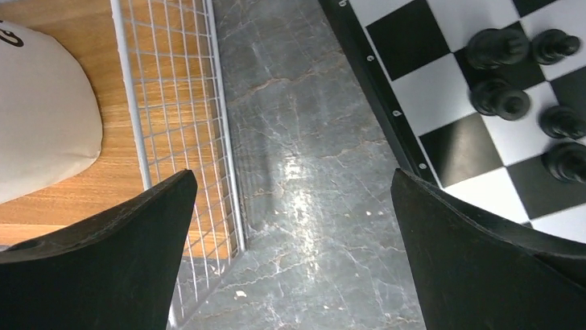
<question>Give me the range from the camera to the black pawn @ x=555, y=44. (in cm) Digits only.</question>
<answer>14.9</answer>
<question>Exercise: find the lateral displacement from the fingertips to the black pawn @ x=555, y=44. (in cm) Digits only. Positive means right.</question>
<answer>11.5</answer>
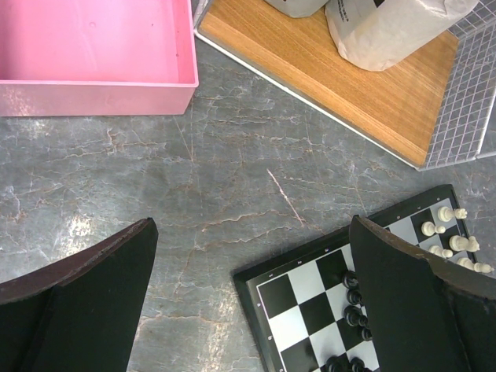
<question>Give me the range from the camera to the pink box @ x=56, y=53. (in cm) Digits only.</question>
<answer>28.4</answer>
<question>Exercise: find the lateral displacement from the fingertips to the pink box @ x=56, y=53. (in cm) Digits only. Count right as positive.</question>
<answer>-16.7</answer>
